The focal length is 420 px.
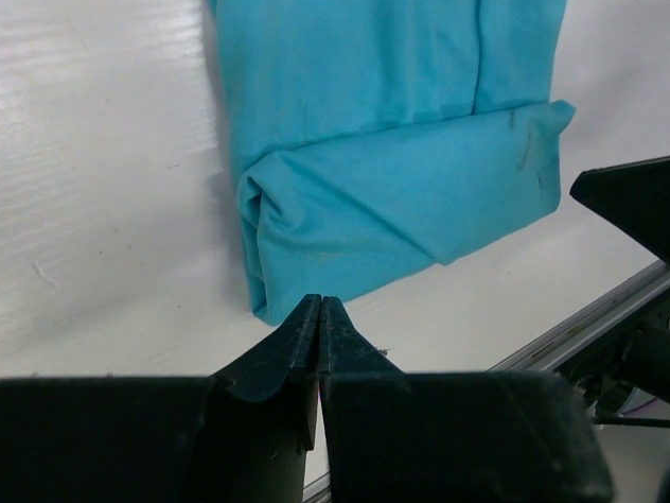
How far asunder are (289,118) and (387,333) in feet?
0.47

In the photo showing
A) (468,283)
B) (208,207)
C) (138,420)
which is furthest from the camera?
(468,283)

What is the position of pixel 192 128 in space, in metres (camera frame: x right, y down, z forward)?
(-0.058, -0.050, 0.169)

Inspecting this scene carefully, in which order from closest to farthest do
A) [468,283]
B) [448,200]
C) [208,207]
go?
[208,207] < [448,200] < [468,283]

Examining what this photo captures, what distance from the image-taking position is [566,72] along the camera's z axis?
0.881 feet

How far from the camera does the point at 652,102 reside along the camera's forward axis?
32.7cm

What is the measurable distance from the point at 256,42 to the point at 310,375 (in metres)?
0.14

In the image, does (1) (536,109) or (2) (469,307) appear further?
(2) (469,307)

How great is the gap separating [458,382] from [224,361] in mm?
190

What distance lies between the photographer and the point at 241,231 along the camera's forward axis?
190 mm

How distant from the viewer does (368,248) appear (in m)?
0.20

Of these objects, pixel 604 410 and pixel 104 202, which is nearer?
pixel 104 202

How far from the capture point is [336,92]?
0.19 meters

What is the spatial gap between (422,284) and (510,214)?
67 mm

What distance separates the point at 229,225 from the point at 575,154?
25.3 centimetres

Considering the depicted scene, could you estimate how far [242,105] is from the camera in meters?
0.17

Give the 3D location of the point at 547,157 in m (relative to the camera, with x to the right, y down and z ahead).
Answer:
(0.126, -0.056, 0.244)

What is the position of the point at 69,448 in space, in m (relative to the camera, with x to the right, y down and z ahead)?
(-0.020, 0.015, 0.031)

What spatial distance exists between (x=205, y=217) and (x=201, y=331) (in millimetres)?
55

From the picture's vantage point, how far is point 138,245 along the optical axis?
0.564 feet

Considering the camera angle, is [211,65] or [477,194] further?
[477,194]

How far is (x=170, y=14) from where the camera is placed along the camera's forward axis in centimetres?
15.4

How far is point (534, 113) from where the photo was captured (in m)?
0.23
